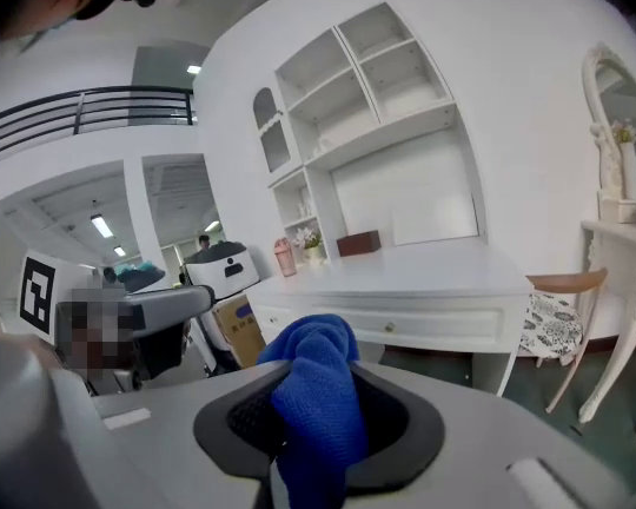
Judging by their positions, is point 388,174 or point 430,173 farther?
point 388,174

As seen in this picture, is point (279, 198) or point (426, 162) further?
point (279, 198)

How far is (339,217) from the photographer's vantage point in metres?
1.042

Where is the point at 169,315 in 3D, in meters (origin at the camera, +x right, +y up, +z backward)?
(-0.125, -0.048, -0.119)

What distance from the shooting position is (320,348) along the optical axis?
0.090 metres

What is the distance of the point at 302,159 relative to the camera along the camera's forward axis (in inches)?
33.18

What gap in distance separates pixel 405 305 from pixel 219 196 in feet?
7.318

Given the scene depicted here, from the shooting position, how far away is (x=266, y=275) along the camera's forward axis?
5.715ft

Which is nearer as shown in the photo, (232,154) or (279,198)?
(279,198)

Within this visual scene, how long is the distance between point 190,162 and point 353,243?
2.509 m

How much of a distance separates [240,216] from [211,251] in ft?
2.013

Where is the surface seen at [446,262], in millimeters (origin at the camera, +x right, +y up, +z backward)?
(377, -17, -449)

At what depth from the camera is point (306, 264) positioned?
3.362 ft

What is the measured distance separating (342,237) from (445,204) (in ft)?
1.879

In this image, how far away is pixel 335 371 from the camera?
78 mm

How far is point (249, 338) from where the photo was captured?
104.6 cm

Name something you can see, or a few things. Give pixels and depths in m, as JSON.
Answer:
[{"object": "cloth", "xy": [315, 418], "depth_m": 0.057}]

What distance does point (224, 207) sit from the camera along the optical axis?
1930 millimetres
